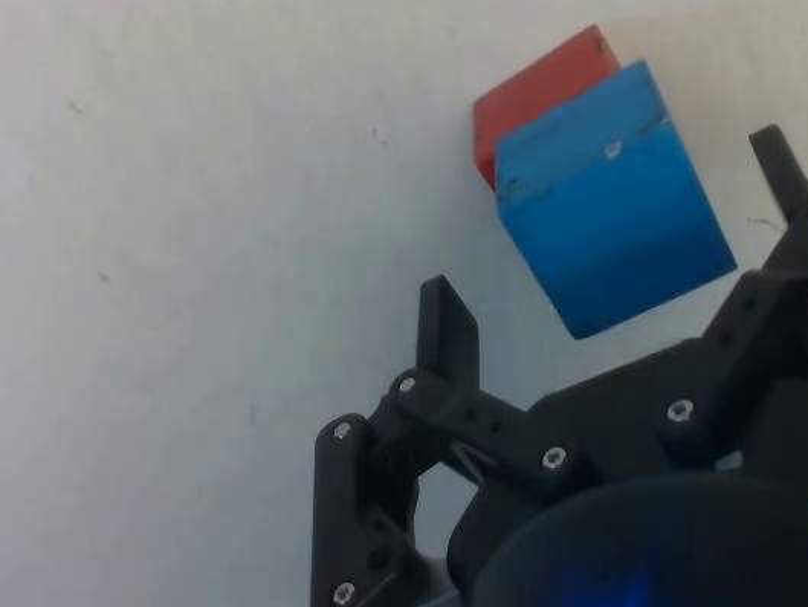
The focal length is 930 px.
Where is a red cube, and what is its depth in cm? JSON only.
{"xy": [542, 95], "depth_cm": 29.2}
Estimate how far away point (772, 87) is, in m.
0.33
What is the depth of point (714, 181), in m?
0.35
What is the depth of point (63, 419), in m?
0.41
